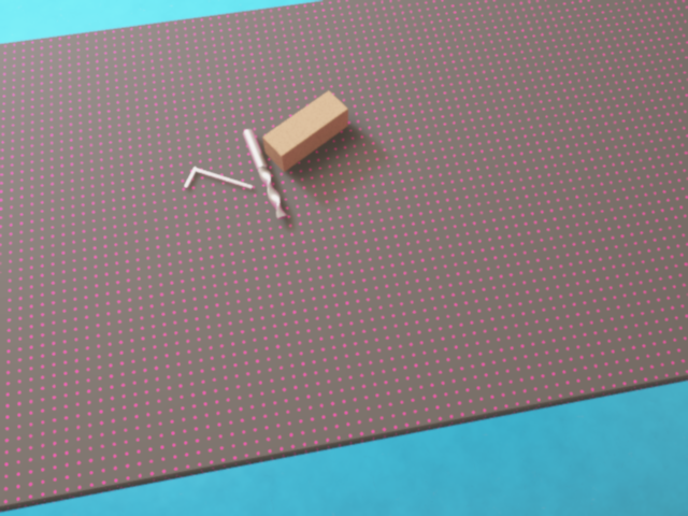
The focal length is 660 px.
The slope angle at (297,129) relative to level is 0 deg.
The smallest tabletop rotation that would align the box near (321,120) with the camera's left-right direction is 41 deg.
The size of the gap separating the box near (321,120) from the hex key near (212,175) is 40 mm.
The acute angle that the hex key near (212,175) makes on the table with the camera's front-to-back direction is 72 deg.
